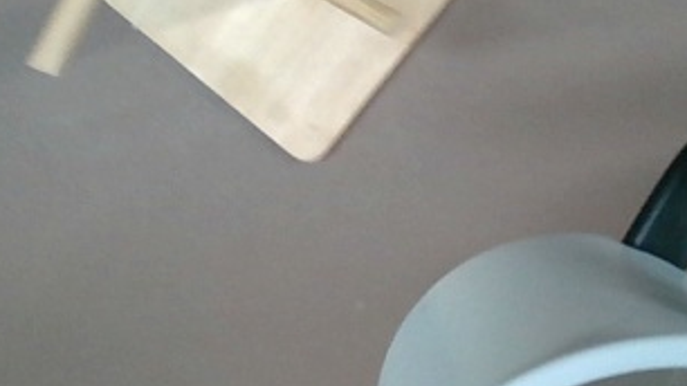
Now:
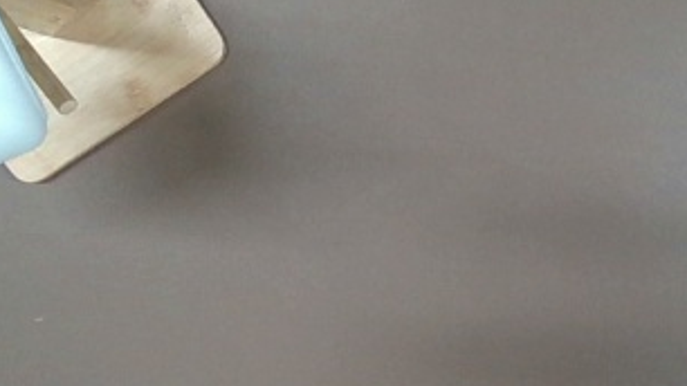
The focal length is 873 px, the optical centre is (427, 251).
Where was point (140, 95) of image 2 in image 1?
[402, 25]
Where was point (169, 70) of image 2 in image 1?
out of view
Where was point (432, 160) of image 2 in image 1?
out of view
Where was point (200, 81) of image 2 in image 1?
out of view
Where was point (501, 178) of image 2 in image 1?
out of view
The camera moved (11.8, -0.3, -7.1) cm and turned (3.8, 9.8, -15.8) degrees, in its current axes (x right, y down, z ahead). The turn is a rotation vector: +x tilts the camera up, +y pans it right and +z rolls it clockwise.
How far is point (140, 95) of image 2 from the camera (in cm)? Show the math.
Same point in image 1: (402, 25)
Lens distortion: small
Without the rotation = (402, 25) rotated by (-3.8, -9.8, 15.8) degrees = (309, 64)
Shift in x = 309 - 140 = 169 px
Pixels from centre = 309 - 427 = -118 px
Depth = (focal length * move right - pixels from centre * move ahead) / shift = (873 * 11.8 - (-118) * (-7.1)) / 169 = (10301.4 - 837.8) / 169 = 9463.6 / 169 = 56.0 cm
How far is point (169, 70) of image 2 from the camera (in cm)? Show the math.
Same point in image 1: out of view, so can't triangulate
Depth: about 54.9 cm
